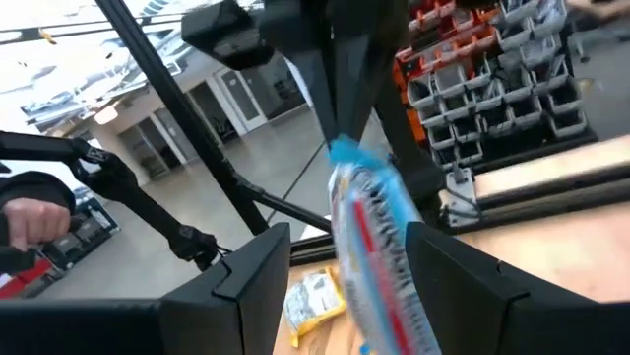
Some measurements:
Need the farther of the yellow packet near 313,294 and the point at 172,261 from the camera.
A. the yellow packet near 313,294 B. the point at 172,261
B.
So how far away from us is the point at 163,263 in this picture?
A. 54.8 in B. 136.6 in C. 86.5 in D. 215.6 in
B.
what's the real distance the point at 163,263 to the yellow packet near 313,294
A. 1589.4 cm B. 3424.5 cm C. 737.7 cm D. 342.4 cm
D.
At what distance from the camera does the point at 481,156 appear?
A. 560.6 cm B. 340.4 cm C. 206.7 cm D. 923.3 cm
C.
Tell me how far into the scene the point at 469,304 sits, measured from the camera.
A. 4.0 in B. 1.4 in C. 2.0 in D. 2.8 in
D.
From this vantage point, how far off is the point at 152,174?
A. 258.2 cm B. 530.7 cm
B.
